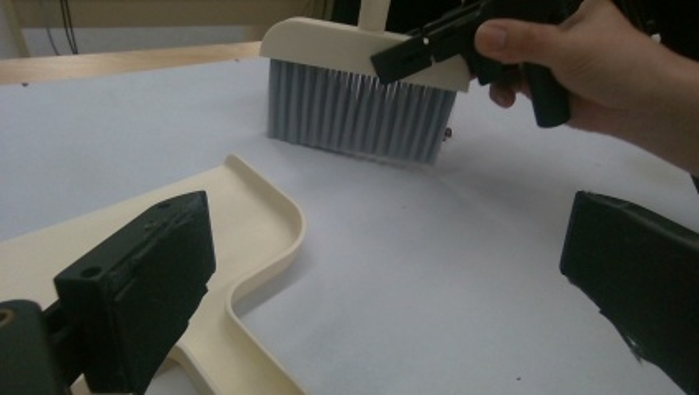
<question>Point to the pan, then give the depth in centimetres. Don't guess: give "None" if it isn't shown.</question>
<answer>(248, 214), 23 centimetres</answer>
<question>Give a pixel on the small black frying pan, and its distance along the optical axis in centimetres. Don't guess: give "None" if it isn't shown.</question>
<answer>None</answer>
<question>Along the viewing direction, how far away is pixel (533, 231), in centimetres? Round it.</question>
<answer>~29 centimetres</answer>
